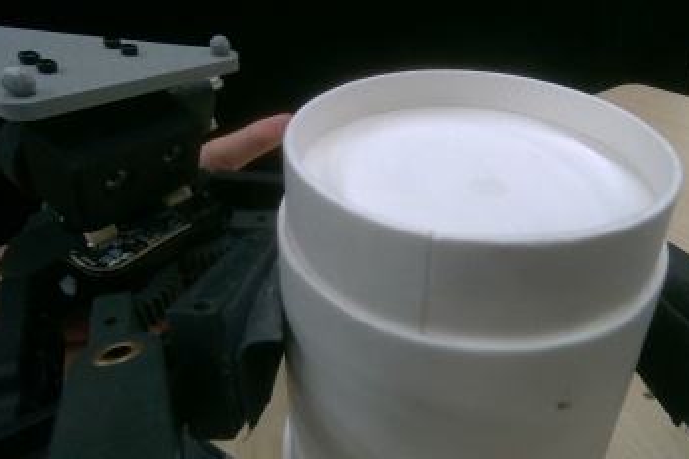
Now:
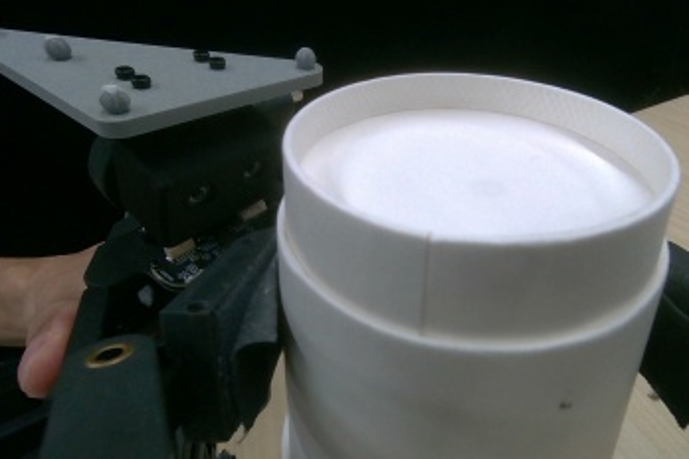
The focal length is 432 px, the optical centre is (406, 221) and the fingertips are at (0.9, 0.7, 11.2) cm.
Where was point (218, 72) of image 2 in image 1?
[130, 58]
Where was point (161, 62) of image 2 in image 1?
[67, 47]
